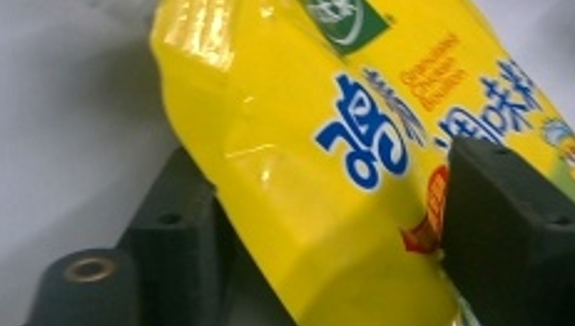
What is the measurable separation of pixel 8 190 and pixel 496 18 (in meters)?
0.196

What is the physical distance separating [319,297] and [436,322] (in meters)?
0.021

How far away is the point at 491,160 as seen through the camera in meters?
0.091

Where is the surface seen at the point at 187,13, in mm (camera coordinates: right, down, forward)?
(-17, -26, 98)

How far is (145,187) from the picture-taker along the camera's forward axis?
0.096 metres

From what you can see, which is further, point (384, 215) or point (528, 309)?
point (384, 215)

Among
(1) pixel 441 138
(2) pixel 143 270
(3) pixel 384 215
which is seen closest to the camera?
(2) pixel 143 270

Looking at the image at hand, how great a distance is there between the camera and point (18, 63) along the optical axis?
0.103 metres

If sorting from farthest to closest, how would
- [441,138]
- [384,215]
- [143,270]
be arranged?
[441,138] → [384,215] → [143,270]

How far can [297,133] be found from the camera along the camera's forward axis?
3.81 inches

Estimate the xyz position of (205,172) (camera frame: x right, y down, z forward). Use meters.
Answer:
(-0.013, 0.002, 0.089)

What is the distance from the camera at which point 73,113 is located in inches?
4.09

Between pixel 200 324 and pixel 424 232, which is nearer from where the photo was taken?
pixel 200 324

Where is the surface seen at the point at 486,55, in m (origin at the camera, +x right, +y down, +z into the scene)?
(0.056, -0.030, 0.153)

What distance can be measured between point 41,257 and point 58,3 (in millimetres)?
55

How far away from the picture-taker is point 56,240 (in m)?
0.091

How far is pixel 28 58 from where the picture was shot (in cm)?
10.5

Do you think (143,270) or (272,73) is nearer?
(143,270)

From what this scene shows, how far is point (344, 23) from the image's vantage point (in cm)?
13.1

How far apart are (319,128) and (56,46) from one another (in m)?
0.055

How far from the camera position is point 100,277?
2.75 inches

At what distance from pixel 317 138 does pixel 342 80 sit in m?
0.014

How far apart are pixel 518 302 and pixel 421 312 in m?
0.018
